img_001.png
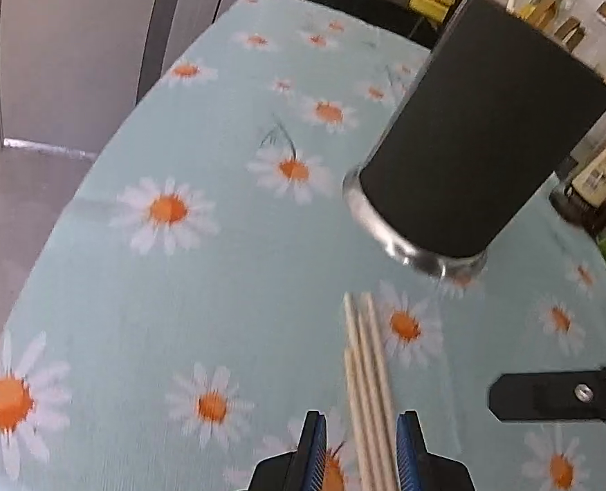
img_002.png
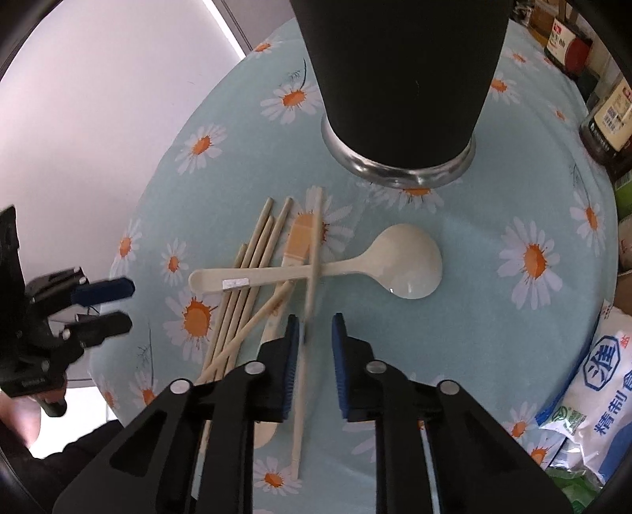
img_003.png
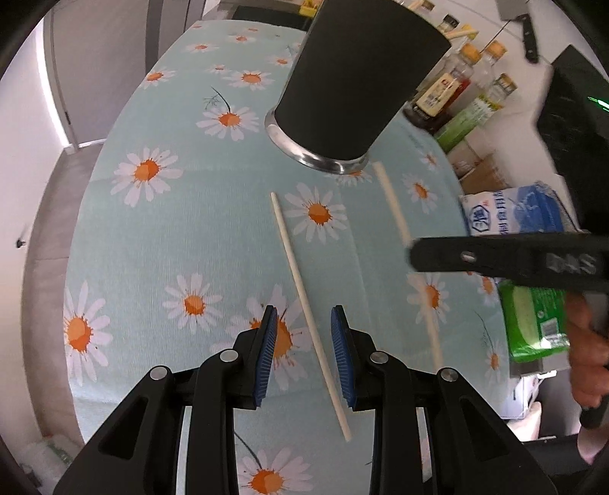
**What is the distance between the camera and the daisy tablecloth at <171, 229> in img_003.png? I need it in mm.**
143 millimetres.

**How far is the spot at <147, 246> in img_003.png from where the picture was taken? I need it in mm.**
133 millimetres.

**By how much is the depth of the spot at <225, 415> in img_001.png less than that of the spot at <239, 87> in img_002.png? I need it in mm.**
44 millimetres.

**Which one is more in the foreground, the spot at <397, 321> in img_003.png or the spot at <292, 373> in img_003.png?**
The spot at <292, 373> in img_003.png.

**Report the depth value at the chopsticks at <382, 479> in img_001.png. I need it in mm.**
164 millimetres.

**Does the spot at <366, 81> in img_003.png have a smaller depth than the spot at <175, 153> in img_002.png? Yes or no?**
Yes.

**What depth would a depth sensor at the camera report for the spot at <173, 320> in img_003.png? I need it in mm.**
123 millimetres.

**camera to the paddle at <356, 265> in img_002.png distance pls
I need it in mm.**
127 millimetres.

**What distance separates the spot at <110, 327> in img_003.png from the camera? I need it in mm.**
105 millimetres.

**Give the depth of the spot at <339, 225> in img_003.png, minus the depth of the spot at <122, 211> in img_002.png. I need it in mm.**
-841 millimetres.

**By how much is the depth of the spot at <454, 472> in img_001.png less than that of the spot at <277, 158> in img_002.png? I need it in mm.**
91 millimetres.

